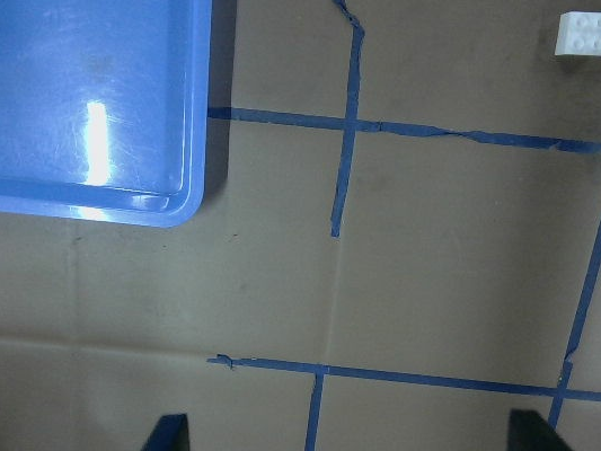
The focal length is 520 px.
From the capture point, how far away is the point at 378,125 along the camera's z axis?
451 mm

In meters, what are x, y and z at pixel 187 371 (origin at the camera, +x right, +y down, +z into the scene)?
(-0.113, 0.146, 0.523)

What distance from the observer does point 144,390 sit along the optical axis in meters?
0.532

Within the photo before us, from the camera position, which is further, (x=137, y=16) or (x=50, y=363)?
(x=50, y=363)

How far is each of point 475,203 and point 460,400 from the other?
20.2 centimetres

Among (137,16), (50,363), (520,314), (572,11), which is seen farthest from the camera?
(50,363)

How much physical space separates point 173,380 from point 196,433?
6.5 cm

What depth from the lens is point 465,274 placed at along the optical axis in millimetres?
482

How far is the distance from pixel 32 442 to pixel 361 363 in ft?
1.184

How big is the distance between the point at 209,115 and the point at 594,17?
1.051 ft

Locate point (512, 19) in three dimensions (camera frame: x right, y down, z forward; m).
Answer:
(0.173, -0.168, 0.424)

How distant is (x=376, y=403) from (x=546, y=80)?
1.111 ft

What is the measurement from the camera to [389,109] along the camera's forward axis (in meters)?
0.447

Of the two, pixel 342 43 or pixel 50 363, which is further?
pixel 50 363

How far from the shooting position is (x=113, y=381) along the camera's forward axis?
53.1 centimetres

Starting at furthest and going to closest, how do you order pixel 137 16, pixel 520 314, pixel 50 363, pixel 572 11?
pixel 50 363
pixel 520 314
pixel 137 16
pixel 572 11

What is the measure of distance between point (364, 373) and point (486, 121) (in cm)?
26.5

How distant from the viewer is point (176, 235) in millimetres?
487

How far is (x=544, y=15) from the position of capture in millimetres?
422

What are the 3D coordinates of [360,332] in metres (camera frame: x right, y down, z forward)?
(0.058, 0.103, 0.502)

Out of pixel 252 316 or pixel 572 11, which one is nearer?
pixel 572 11

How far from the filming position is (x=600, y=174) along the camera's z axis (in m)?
0.452

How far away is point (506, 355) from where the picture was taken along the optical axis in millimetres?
500
